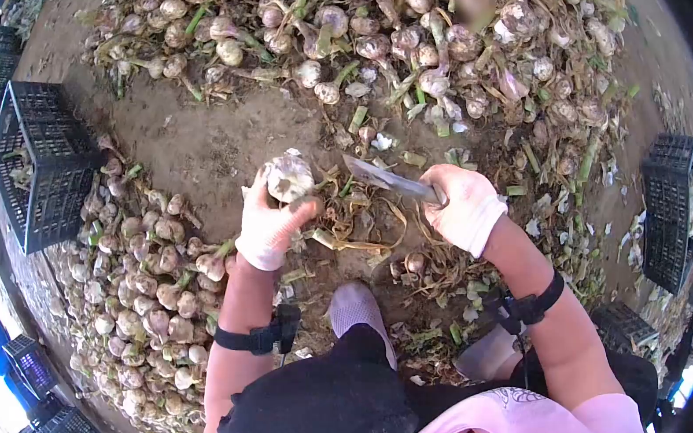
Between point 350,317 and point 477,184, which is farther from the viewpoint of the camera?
point 350,317

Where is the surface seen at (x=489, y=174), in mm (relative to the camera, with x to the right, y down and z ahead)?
(260, -76, 433)

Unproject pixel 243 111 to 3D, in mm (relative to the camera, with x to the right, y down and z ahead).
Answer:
(-183, -192, 437)

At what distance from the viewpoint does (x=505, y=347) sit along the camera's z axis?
0.404 metres

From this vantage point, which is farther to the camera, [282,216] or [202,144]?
[202,144]

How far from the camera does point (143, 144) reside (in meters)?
0.460

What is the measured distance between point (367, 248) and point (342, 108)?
24.5cm

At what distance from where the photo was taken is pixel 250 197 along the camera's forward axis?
296 millimetres

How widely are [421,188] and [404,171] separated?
170 mm

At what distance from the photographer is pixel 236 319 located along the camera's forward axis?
0.927 feet

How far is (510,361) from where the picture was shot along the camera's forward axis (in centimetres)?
38.0

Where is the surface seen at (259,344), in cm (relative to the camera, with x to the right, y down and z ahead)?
(-10.4, 15.7, 29.1)

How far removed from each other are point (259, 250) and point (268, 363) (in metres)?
0.150

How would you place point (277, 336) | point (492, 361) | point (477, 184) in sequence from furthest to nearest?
1. point (492, 361)
2. point (277, 336)
3. point (477, 184)

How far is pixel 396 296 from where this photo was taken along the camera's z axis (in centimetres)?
48.6

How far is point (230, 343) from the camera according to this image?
0.921ft

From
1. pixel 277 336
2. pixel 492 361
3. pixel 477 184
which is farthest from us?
pixel 492 361

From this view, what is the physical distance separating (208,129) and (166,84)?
166mm

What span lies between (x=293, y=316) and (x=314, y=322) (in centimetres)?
18.7

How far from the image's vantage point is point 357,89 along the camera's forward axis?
0.424m

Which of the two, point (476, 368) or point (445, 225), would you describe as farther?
point (476, 368)

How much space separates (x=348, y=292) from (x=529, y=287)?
0.304 m

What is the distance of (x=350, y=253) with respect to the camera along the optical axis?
0.479 m
